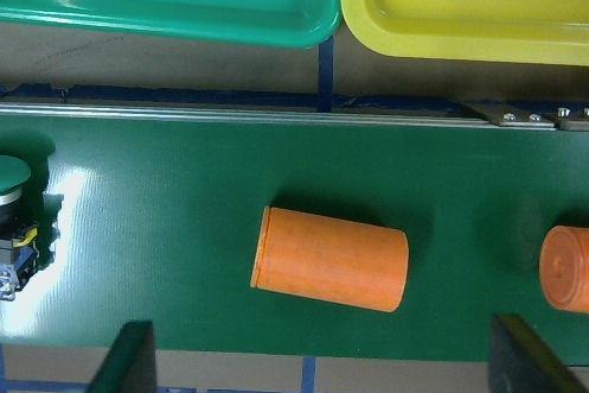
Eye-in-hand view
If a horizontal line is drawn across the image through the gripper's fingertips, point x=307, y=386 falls below it.
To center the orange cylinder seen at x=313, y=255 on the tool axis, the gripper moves 0.7 cm to the right and 2.4 cm down.
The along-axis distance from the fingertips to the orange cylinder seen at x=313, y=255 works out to 13.4 cm.
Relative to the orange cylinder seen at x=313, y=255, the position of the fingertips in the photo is lower.
